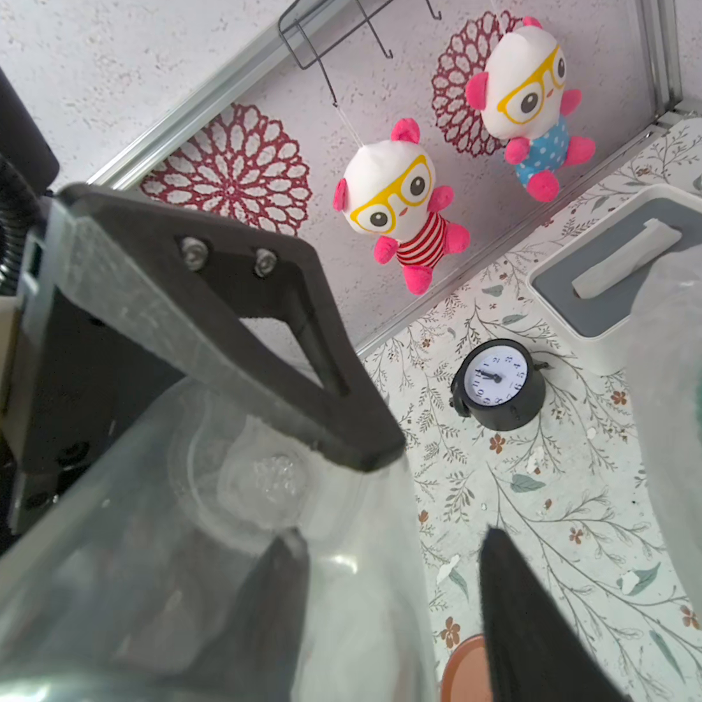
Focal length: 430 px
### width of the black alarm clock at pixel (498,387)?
About 9.3 cm.

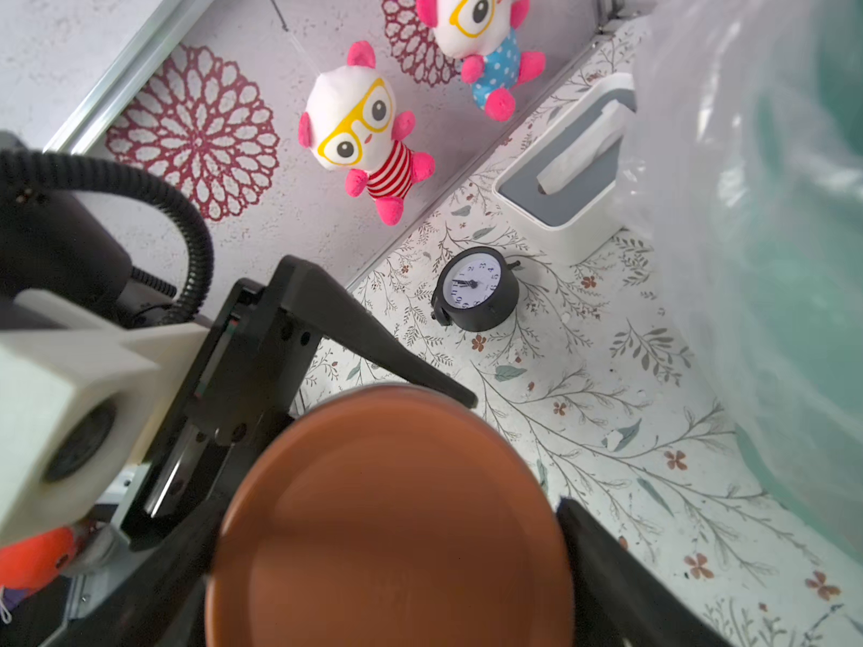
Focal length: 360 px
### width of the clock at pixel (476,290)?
About 9.4 cm.

